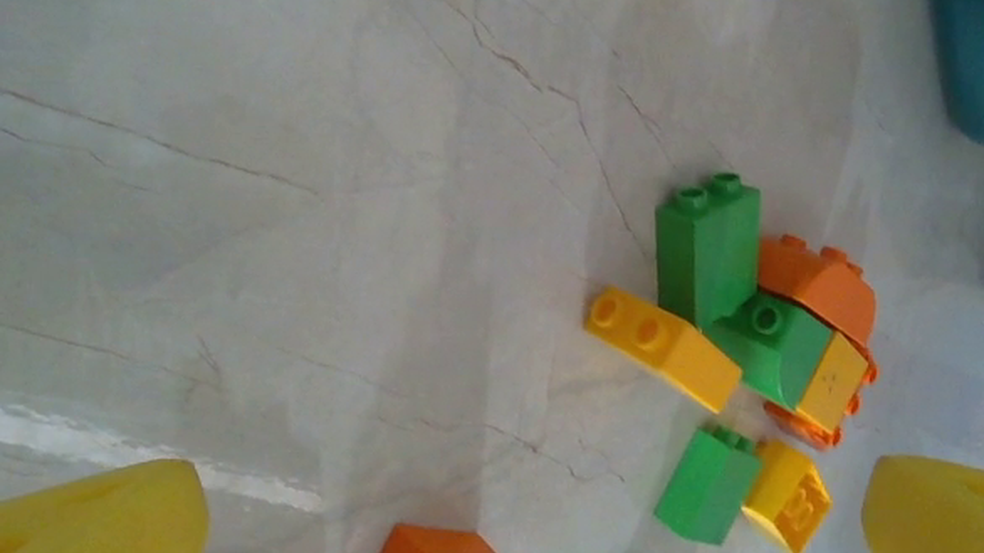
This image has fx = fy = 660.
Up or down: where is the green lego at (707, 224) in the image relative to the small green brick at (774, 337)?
up
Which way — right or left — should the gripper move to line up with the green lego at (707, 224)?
right
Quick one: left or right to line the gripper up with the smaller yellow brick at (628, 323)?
right
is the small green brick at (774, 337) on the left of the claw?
No
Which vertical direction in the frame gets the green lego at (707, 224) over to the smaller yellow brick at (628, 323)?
down
